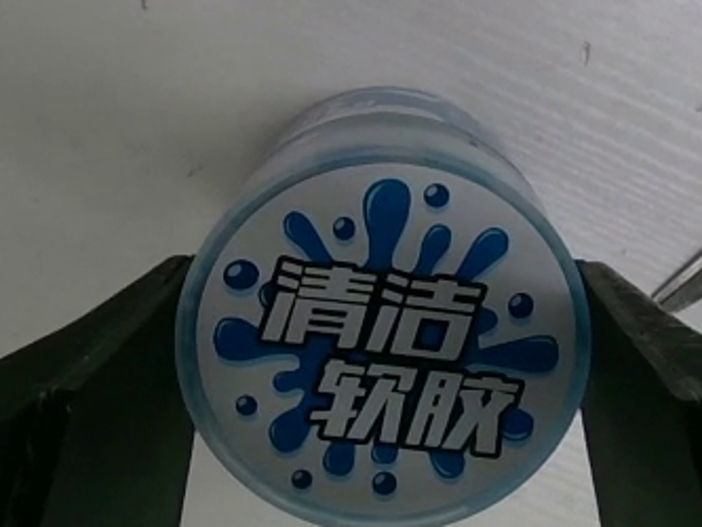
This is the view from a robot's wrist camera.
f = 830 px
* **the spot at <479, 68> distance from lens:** 0.181 m
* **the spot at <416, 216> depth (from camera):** 0.119 m
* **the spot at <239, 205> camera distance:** 0.120 m
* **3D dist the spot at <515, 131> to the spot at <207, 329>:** 0.092 m
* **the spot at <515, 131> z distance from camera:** 0.185 m
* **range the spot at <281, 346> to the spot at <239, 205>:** 0.022 m
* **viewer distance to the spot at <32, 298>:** 0.204 m
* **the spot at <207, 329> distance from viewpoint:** 0.125 m
